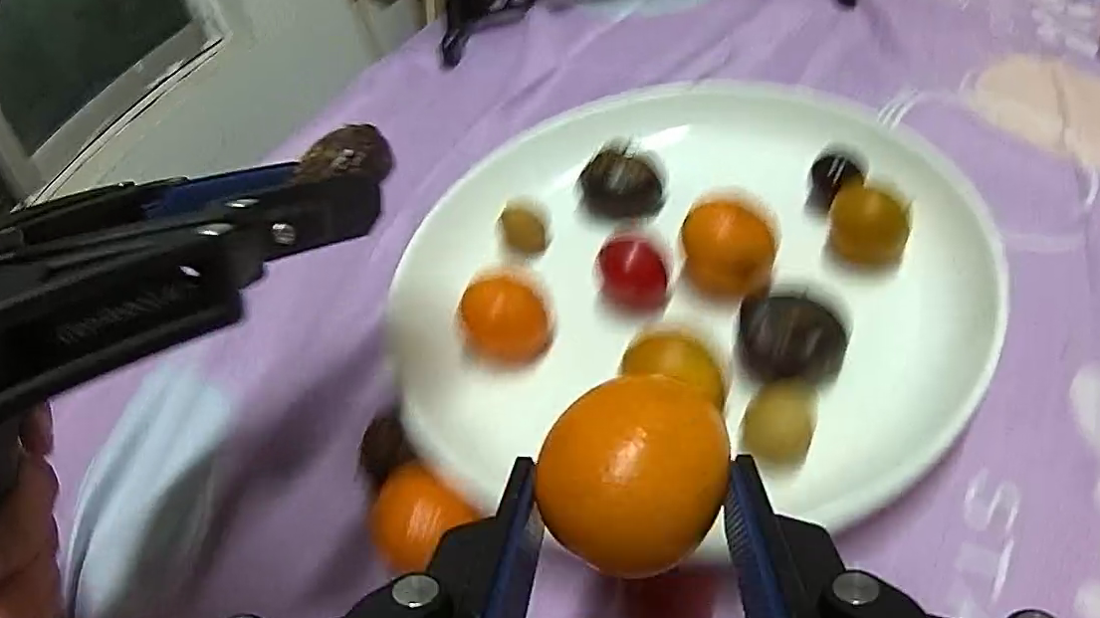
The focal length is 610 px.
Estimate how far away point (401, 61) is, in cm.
54.5
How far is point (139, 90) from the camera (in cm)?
89.5
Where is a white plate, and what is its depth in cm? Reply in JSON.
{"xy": [926, 322], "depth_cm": 22.4}
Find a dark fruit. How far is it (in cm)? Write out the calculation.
Position in the image: (793, 336)
Edges: (739, 335), (847, 338)
Span in pixels = √((847 - 739)² + (338 - 335)²) = 108 px
Real span ≈ 3.9 cm
Depth = focal length × real span / span in pixels = 610 × 3.9 / 108 = 22.0 cm
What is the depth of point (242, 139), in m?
1.109
